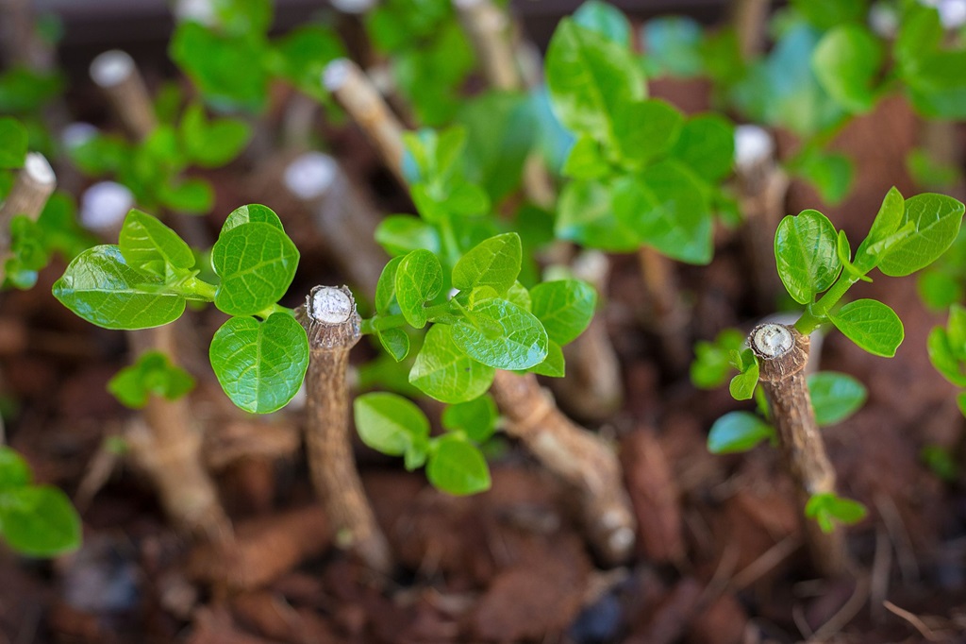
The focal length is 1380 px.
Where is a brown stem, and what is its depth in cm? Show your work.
Pixel: (334, 424)
Endpoints: (319, 286), (365, 563)
Apparent span = √((365 - 319)² + (563 - 286)²) = 281 px
Physical span ≈ 6.3 cm
Depth = focal length × physical span / apparent span = 1380 × 6.3 / 281 = 30.9 cm
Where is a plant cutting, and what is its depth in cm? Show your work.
Pixel: (511, 390)
Endpoints: (341, 61), (623, 556)
Apparent span = √((623 - 341)² + (556 - 61)²) = 570 px
Physical span ≈ 13.2 cm
Depth = focal length × physical span / apparent span = 1380 × 13.2 / 570 = 32.0 cm
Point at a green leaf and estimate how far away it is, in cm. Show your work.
Pixel: (115, 292)
Endpoints: (63, 276), (181, 313)
Apparent span = √((181 - 63)² + (313 - 276)²) = 124 px
Physical span ≈ 2.4 cm
Depth = focal length × physical span / apparent span = 1380 × 2.4 / 124 = 26.7 cm
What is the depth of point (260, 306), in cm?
26.1
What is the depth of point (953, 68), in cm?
34.3
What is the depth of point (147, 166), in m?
0.365
